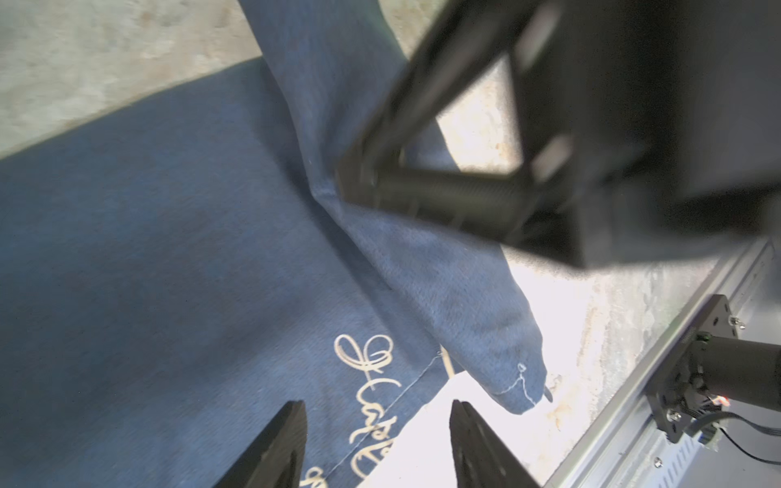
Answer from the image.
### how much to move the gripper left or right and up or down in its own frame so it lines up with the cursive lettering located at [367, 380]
0.4 inches left, 2.4 inches down

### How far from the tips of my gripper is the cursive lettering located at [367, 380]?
3.3 inches

